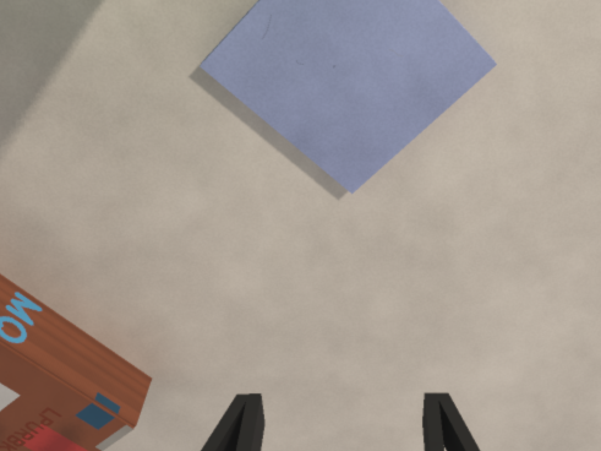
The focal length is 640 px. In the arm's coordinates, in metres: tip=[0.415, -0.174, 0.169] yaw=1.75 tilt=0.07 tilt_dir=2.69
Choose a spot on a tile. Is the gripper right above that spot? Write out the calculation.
Tile: pixel (348, 53)
Where the gripper would land: (340, 89)
Offset right in the picture ≈ 0.003 m
Offset up in the picture ≈ 0.012 m
Picture right, in the arm's axes = (cos(yaw), sin(yaw)) = (cos(1.75), sin(1.75)) = (-0.178, 0.984)
Picture up, in the arm's axes = (-sin(yaw), cos(yaw)) = (-0.984, -0.178)
Move = offset right · picture right + offset up · picture up = 0.003 · (-0.178, 0.984) + 0.012 · (-0.984, -0.178) = (-0.012, 0.001) m
New position = tip + move = (0.415, -0.174) + (-0.012, 0.001) = (0.403, -0.173) m
Distance to move = √((-0.012)² + 0.001²) = 0.012 m
Lined up (within 0.02 m)? 0.012 < 0.02, so yes
